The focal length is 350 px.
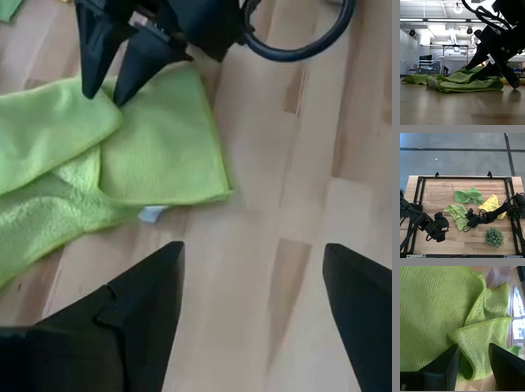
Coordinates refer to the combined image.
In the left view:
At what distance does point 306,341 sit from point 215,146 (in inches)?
7.53

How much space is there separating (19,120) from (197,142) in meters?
0.161

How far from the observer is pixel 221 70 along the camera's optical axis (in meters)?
0.357

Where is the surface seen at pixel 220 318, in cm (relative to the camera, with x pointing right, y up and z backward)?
(2.1, -10.3, -29.5)

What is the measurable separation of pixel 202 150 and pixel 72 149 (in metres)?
0.116

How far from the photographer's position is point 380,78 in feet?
1.168

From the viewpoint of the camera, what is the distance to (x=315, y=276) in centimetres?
30.4

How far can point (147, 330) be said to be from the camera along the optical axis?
7.4cm

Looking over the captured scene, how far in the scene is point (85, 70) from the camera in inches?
10.81

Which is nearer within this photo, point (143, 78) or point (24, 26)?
point (143, 78)

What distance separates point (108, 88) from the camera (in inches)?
13.30

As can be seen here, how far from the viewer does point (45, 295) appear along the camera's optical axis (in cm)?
30.0

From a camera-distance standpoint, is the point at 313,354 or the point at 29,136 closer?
the point at 313,354

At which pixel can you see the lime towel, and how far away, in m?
(74, 163), 0.327 m

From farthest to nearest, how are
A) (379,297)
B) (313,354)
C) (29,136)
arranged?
(29,136) > (313,354) > (379,297)

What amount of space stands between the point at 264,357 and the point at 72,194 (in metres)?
0.218

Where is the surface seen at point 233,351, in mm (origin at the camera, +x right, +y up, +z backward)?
(32, -129, -288)

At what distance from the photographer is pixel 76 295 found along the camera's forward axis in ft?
0.986
